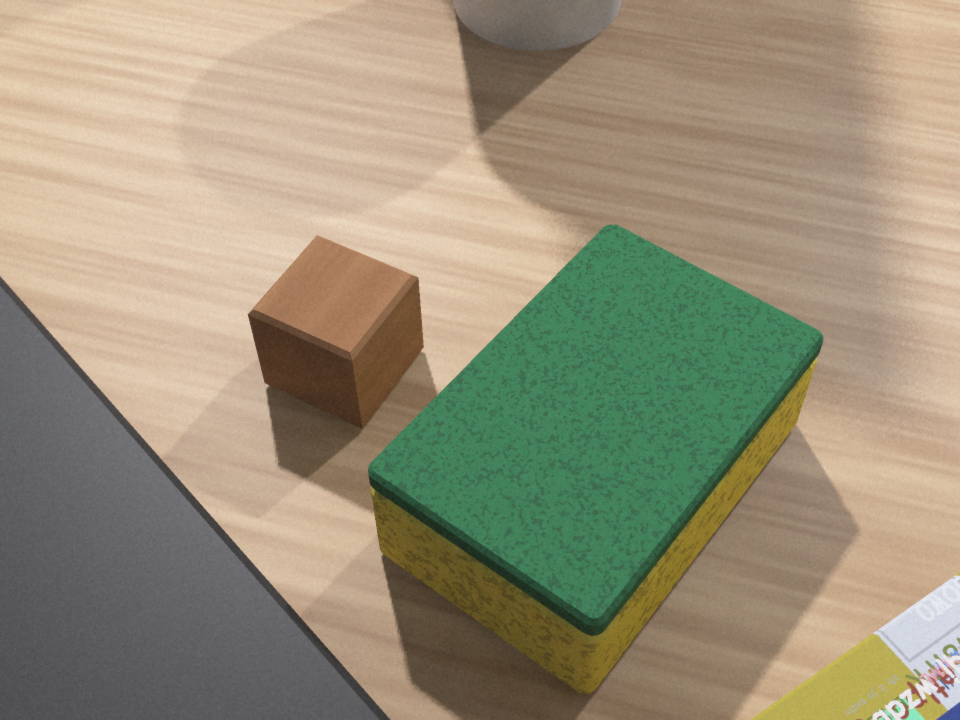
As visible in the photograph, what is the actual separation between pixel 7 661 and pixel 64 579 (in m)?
0.019

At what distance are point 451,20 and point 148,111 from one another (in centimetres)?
9.7

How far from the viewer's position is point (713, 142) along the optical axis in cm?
34.9

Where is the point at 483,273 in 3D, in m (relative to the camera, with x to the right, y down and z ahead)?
(0.001, -0.022, 0.320)

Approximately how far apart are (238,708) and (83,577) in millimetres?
45

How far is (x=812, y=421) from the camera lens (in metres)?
0.290

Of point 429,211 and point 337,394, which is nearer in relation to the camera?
point 337,394

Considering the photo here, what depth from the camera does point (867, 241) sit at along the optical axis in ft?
1.066

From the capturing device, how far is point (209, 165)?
1.135ft

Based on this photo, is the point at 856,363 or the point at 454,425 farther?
the point at 856,363

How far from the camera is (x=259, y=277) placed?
320 mm

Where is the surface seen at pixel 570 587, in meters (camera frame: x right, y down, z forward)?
(0.017, 0.042, 0.227)

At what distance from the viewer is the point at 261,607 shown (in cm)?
24.9

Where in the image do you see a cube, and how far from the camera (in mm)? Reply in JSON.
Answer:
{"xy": [338, 330], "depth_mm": 272}

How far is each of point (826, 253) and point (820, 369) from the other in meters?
0.039

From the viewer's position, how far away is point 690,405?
25.2 centimetres

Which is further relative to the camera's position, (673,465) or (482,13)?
(482,13)

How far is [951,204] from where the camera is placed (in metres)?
0.333
